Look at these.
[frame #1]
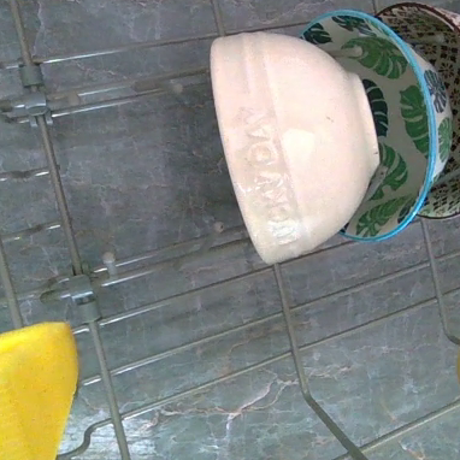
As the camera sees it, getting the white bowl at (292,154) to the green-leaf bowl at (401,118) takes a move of 6.8 centimeters right, 2.4 centimeters up and 8.7 centimeters forward.
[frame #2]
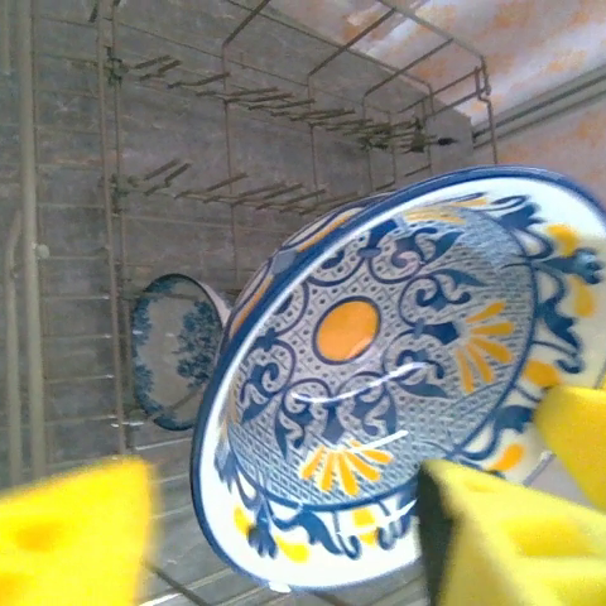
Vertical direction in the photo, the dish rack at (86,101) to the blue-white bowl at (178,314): down.
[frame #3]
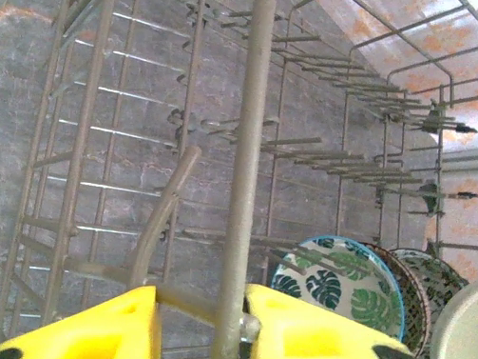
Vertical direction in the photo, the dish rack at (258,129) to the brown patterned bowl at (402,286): down.
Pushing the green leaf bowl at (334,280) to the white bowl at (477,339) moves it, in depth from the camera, closer
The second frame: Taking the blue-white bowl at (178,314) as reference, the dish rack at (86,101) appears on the left side in the photo.
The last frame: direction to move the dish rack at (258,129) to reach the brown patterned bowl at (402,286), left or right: right
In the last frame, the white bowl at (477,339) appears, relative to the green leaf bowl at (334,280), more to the right.
